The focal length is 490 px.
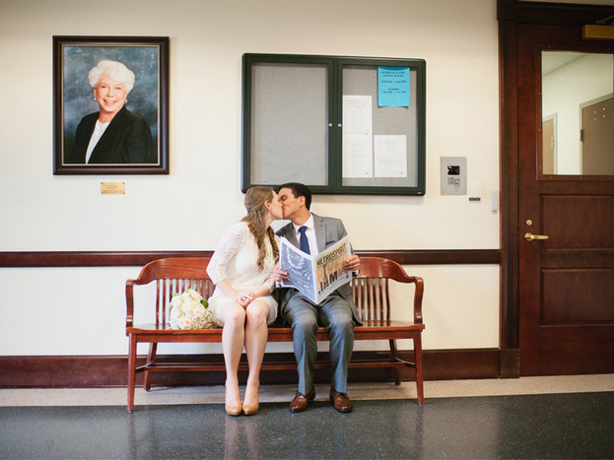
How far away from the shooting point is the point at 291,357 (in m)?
3.32

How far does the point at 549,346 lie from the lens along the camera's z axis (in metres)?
3.47

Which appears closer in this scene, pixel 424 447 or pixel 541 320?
pixel 424 447

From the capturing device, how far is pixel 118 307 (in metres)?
3.28

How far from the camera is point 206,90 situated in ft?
10.8

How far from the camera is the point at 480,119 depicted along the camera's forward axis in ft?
11.3

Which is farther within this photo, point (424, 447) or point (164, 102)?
point (164, 102)

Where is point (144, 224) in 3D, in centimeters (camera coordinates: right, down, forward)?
(-108, -4, 328)

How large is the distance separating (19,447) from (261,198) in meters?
1.72

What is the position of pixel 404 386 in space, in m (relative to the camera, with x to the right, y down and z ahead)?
(0.64, 1.04, 3.26)

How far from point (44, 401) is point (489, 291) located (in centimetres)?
294

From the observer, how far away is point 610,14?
3544 millimetres

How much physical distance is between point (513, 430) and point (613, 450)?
0.42m

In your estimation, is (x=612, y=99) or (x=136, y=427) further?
(x=612, y=99)

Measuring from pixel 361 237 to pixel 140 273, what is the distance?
4.77 ft

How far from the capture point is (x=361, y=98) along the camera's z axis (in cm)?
336

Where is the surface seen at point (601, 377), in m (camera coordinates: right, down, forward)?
(2.05, 1.03, 3.42)

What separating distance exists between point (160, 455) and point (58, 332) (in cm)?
151

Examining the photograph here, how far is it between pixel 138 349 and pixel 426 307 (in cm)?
196

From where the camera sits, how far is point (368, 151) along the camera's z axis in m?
3.37

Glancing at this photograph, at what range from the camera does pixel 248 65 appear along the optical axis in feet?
10.7
